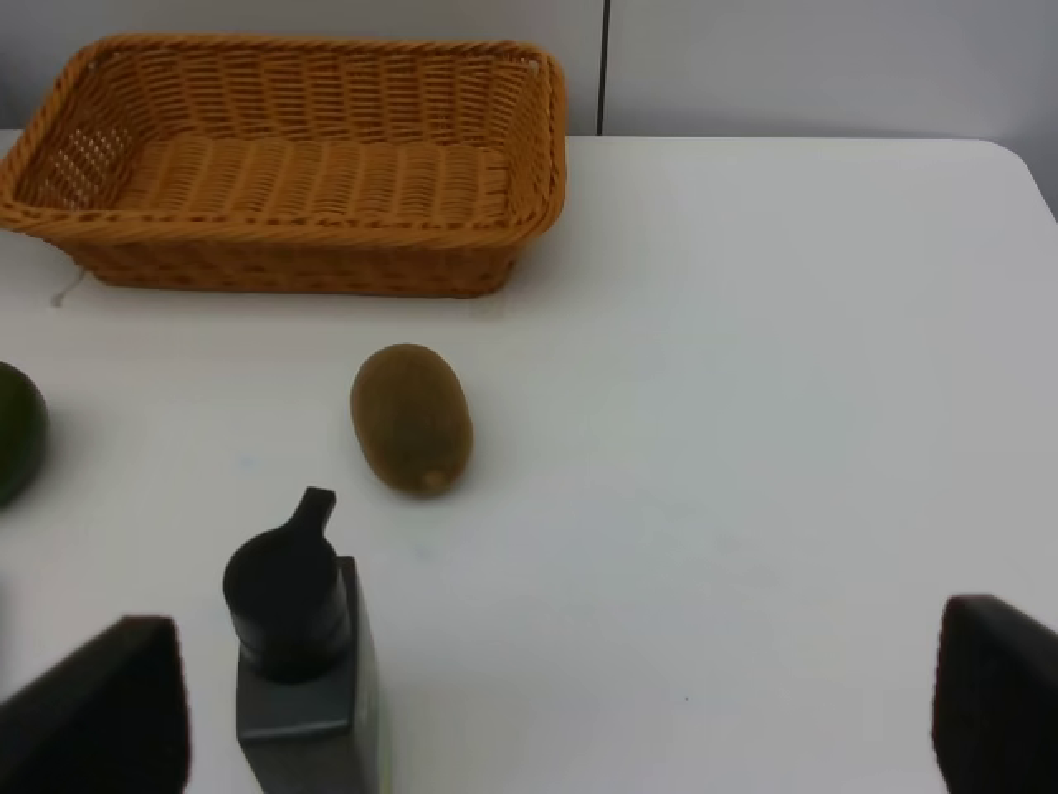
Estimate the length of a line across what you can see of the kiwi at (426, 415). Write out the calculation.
Real size ≈ 5.2 cm
Edges: (359, 438), (466, 402)
Apparent size = √((466 - 359)² + (438 - 402)²) = 113 px
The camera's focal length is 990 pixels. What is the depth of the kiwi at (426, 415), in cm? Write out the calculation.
Distance from the camera = focal length × real size / apparent size = 990 × 5.2 / 113 = 45.6 cm
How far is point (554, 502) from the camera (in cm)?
46.3
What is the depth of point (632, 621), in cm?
41.9
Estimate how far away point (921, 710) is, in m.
0.390
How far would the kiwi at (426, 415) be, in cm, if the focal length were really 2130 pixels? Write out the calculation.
Distance from the camera = focal length × real size / apparent size = 2130 × 5.2 / 113 = 98.0 cm
